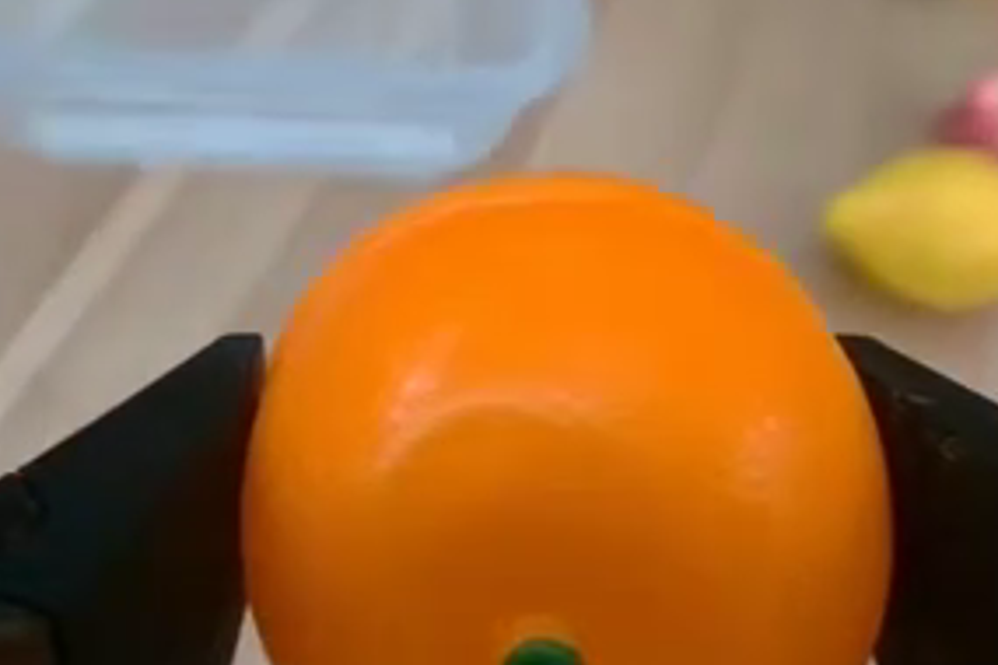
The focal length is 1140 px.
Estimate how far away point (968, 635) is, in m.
0.077
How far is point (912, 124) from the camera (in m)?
0.359
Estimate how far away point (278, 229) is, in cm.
30.8
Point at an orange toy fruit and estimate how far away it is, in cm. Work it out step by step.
Location: (569, 530)
Endpoints: (246, 491), (884, 491)
Apparent size = 884 - 246 = 638 px
Actual size ≈ 4.7 cm
Depth = focal length × actual size / apparent size = 1140 × 4.7 / 638 = 8.4 cm
